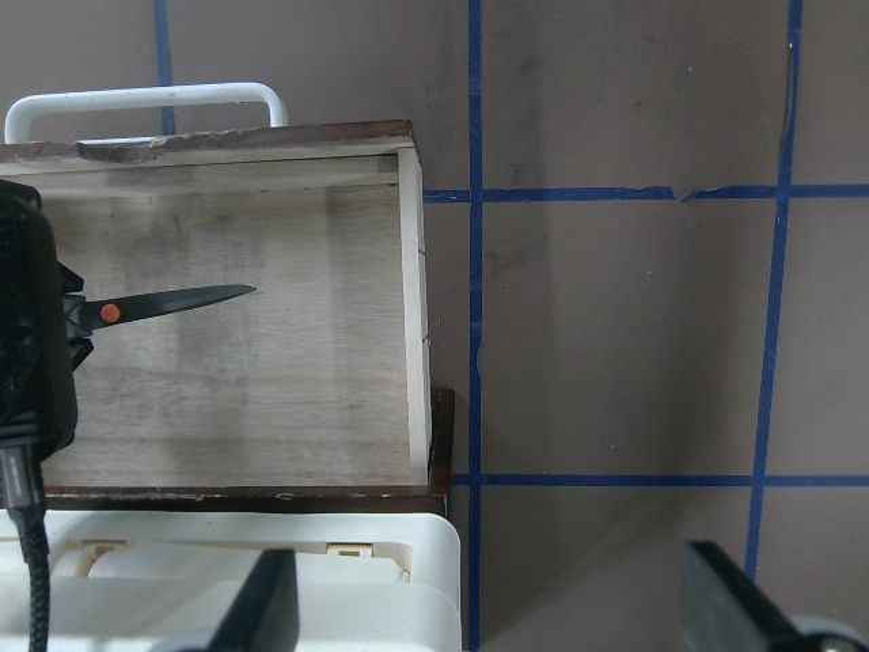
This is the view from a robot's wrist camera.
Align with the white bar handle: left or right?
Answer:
left
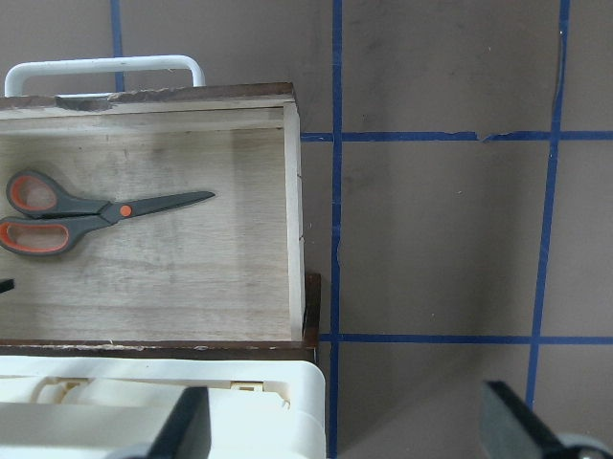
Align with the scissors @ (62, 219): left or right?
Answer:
left
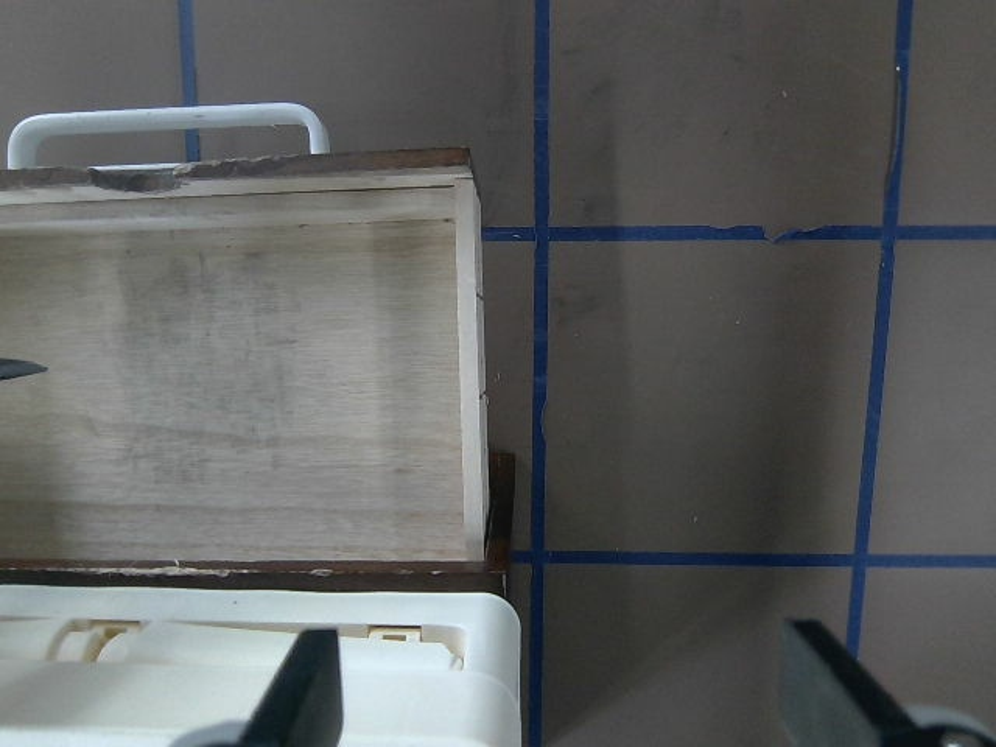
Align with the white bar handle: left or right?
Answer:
left
